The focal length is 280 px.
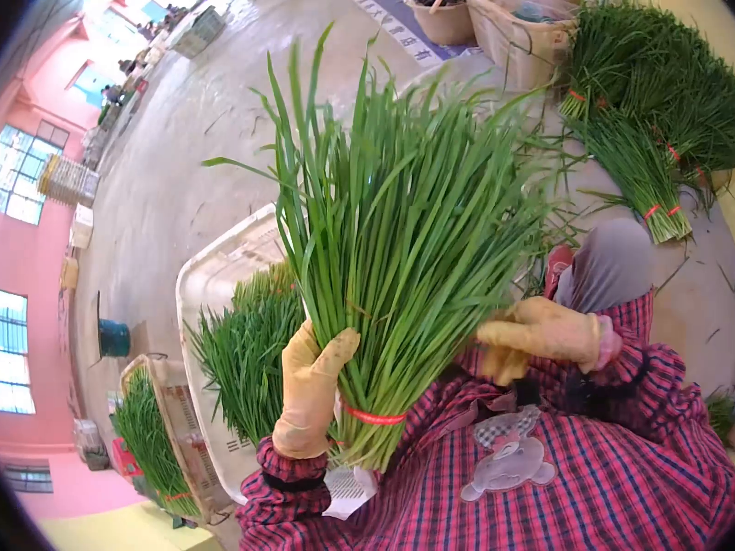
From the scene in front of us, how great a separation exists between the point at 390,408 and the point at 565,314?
19.8 centimetres

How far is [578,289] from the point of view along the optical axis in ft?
1.05

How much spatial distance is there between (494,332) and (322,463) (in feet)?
0.73

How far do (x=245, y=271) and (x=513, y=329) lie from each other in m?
0.81

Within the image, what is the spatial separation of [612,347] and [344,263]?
27.6 centimetres

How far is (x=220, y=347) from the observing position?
71.6 centimetres

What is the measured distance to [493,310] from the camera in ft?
0.94

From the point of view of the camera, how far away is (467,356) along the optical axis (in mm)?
411

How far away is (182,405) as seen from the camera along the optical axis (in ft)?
2.68

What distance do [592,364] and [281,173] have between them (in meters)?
0.36

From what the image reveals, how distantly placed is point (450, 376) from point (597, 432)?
10.32 inches

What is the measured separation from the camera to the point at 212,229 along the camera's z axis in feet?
3.99

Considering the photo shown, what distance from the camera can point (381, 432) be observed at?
0.27 meters

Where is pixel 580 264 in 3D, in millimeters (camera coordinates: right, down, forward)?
(303, -14, 320)

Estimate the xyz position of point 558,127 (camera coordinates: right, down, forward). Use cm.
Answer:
(61.4, -48.3, 66.9)

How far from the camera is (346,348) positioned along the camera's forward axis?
0.25m

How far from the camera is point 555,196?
2.170 feet

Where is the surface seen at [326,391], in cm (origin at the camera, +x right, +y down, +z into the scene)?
(-3.7, 10.4, 23.8)
